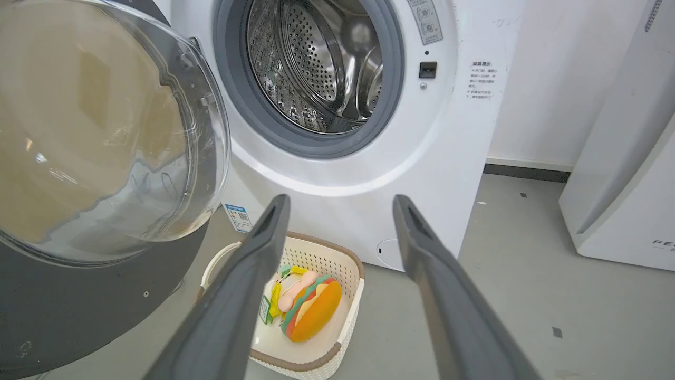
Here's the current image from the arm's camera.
Seen from the camera, point x=489, y=221 lies at a depth of 76cm.
Point x=327, y=161 has a depth from the camera of 51cm.
Subtracting the depth of point x=455, y=123 from that of point x=596, y=317 gives 14cm.
Between point x=254, y=139 and point x=499, y=205, the lens is nearest to point x=254, y=139.
Point x=322, y=64 lies at roughly 77cm from the camera.
The distance of point x=596, y=317 from point x=322, y=64 is about 90cm.
distance from point x=455, y=123 to point x=327, y=161 is roughly 24cm
